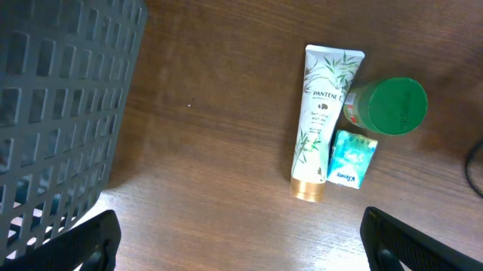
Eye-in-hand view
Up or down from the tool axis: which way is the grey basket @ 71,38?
Up.
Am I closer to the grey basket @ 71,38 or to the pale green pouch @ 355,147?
The grey basket.
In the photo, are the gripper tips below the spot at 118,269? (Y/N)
N.
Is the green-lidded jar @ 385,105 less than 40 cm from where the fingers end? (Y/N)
Y.
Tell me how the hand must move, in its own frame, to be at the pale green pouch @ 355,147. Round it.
Right 15 cm, down 9 cm, forward 22 cm.
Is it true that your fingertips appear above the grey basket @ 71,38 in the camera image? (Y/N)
N.
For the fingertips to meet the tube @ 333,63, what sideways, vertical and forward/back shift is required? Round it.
Right 12 cm, up 2 cm, forward 26 cm.
